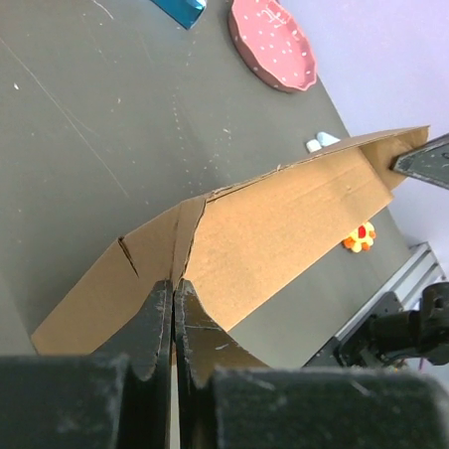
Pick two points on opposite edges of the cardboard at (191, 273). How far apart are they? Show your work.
True size ≈ 32.6 cm
Opposite edges: (56, 353), (427, 135)
Apparent size = √((427 - 56)² + (353 - 135)²) = 430 px
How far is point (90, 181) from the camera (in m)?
0.39
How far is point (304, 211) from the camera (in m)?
0.25
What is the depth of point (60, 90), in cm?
39.9
